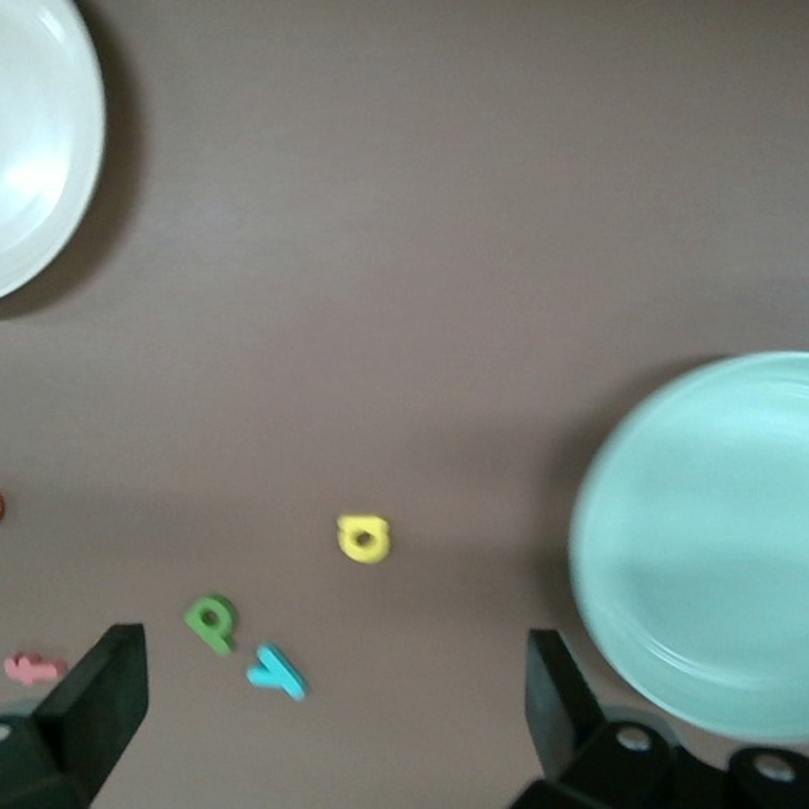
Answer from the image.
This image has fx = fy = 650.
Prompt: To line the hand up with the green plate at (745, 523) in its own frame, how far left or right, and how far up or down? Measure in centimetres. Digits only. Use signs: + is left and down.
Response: -20.0, 2.1

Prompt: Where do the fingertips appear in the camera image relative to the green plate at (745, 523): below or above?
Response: below

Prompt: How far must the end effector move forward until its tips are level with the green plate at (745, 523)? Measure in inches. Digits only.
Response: 6.7

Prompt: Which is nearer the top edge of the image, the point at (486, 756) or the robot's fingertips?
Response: the robot's fingertips

